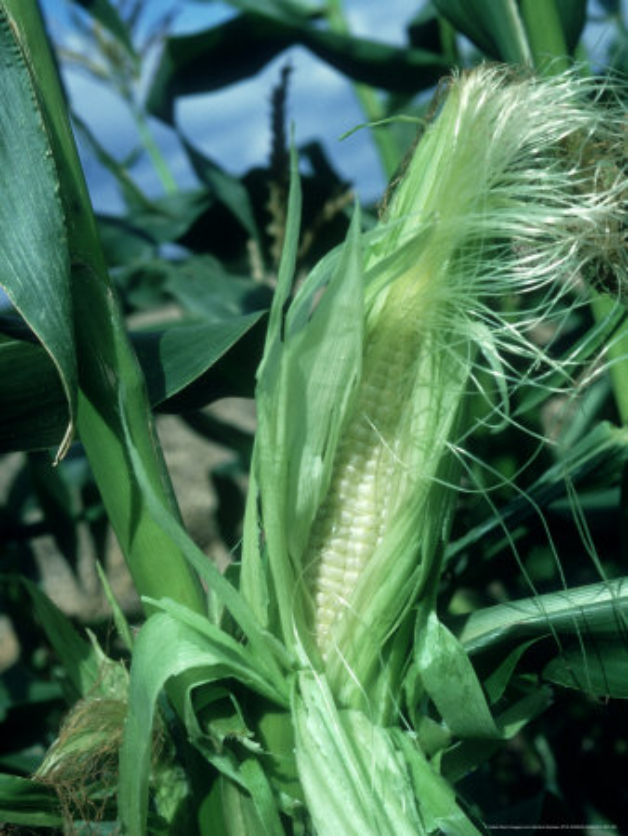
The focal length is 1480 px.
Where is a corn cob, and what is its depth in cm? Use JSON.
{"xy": [361, 480], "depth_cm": 65.0}
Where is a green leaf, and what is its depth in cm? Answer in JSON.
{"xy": [266, 43], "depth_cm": 122.2}
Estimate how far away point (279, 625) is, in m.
0.636
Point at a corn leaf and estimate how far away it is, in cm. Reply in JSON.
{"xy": [446, 671], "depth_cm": 63.5}
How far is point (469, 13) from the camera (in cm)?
89.0
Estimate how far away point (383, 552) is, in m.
0.638
